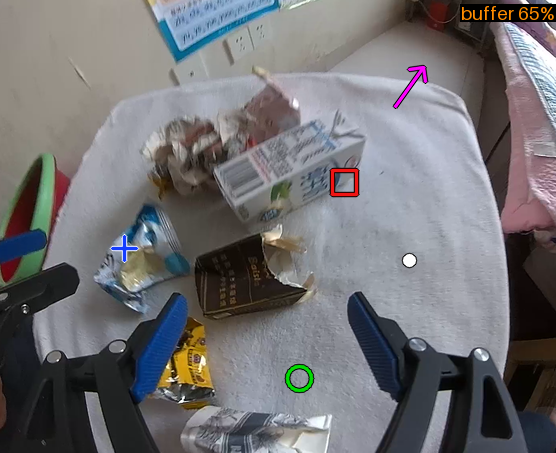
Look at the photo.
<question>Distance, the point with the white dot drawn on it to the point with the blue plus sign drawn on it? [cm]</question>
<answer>23.4 cm.</answer>
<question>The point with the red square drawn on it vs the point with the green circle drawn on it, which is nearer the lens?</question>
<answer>The point with the green circle drawn on it.</answer>
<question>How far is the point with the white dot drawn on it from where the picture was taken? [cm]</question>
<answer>17.6 cm.</answer>
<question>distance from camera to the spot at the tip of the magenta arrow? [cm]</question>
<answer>93.4 cm.</answer>
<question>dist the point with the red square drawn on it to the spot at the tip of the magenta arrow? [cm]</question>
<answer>130.6 cm.</answer>
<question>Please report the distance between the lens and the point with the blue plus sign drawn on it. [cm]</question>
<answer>17.6 cm.</answer>
